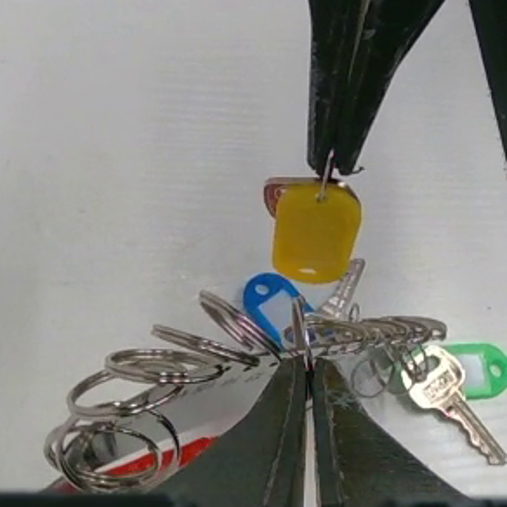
For a robot that picked up the blue key @ 257,302, which way would it carry it to reach the green key @ 460,377, left or right in the frame? Right.
If the robot picked up the yellow key @ 315,231, which horizontal direction would it need to carry it to reach the green key @ 460,377? Right.
Quick check: is the yellow key @ 315,231 less than 5 centimeters wide? Yes.
